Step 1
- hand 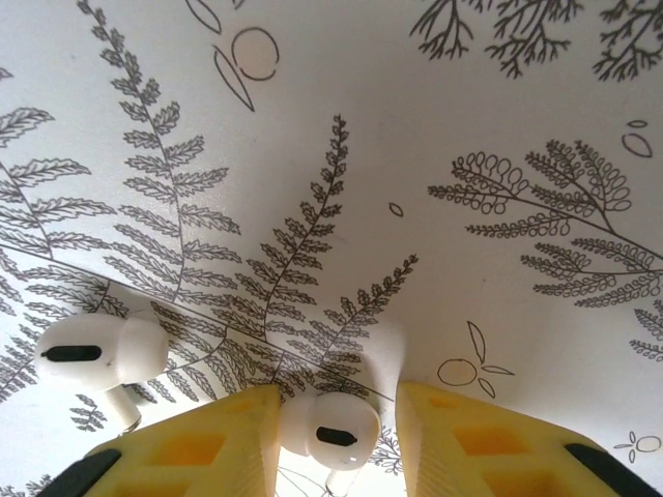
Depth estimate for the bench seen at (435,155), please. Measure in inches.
The depth is 2.6 inches.
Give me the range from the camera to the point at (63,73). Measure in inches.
The depth is 2.5 inches.
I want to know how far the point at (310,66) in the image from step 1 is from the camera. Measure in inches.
Its depth is about 2.4 inches.
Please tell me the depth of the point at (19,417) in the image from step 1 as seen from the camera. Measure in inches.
Approximately 4.0 inches.
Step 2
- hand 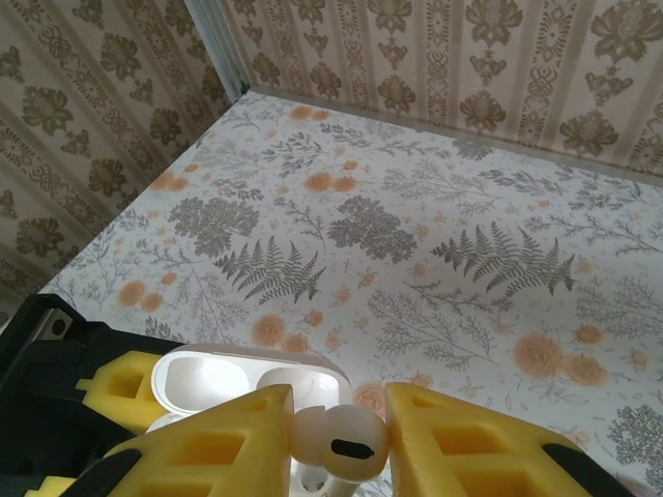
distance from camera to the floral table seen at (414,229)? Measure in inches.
Estimated at 20.5 inches.
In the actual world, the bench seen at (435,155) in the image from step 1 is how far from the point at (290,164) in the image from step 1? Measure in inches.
I'd say 0.9 inches.
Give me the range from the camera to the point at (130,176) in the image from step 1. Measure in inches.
The camera is 2.8 inches from the point at (130,176) in the image from step 1.
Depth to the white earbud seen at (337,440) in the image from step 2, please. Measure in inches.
About 3.2 inches from the camera.
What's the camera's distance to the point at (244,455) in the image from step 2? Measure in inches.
I'd estimate 2.4 inches.
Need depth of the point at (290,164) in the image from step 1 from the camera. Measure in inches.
I'd estimate 2.7 inches.
